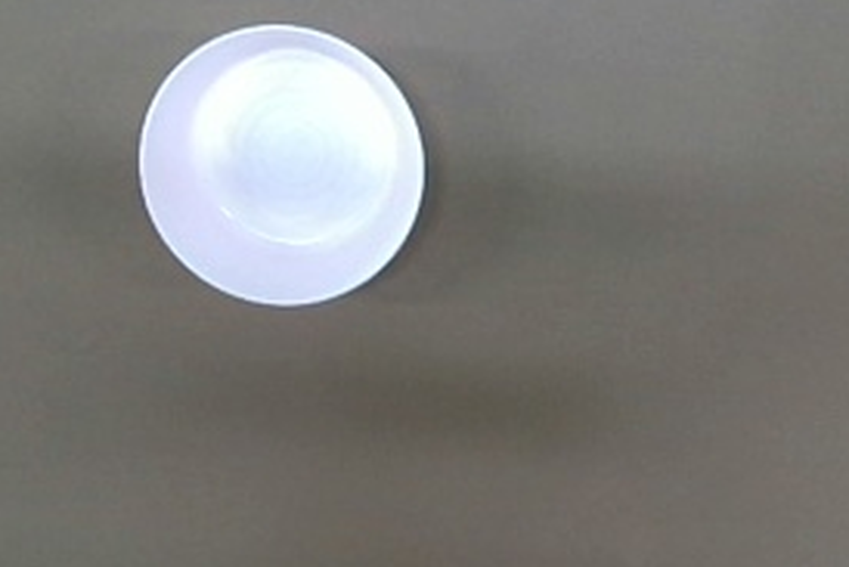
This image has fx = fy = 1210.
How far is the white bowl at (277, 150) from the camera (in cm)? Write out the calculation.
True size ≈ 12.3 cm
Edges: (140, 165), (422, 165)
Size in the image = 422 − 140 = 282 px
Distance from the camera = focal length × true size / size in the image = 1210 × 12.3 / 282 = 52.8 cm
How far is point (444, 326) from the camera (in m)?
0.58
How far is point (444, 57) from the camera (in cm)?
54.1
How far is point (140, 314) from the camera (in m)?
0.57
